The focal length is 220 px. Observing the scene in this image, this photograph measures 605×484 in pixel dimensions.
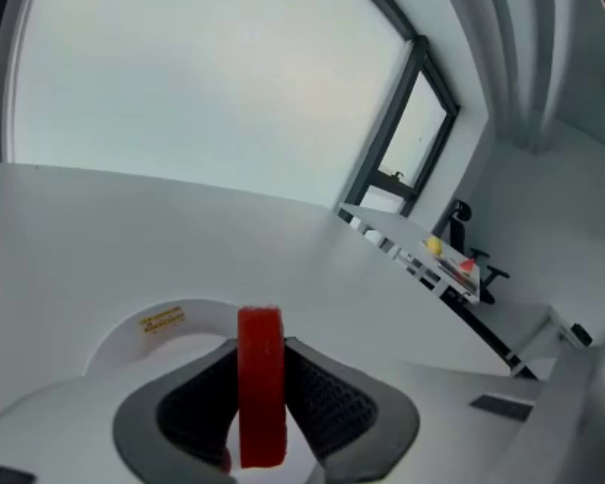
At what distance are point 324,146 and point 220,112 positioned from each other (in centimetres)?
55.5

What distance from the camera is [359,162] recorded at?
129.2 cm

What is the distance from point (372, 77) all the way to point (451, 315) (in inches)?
44.77

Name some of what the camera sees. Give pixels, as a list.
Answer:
- red meat (263, 389)
- yellow sticker (162, 321)

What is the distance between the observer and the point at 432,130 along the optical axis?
1533 millimetres

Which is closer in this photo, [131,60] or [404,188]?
[131,60]

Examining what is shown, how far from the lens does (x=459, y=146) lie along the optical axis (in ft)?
5.13

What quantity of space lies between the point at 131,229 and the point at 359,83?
1175 millimetres

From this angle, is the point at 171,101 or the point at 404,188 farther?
the point at 404,188

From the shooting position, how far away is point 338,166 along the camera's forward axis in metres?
1.21

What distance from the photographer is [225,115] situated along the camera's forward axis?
2.266 ft

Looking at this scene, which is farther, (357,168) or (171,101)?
(357,168)

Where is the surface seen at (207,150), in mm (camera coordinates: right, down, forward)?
(-344, -342, 726)

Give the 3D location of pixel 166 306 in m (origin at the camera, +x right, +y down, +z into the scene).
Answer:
(-0.102, 0.051, 0.145)

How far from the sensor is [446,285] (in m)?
0.68

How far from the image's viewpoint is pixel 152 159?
2.019ft

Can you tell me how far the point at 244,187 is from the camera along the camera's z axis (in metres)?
0.92

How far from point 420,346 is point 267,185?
878mm
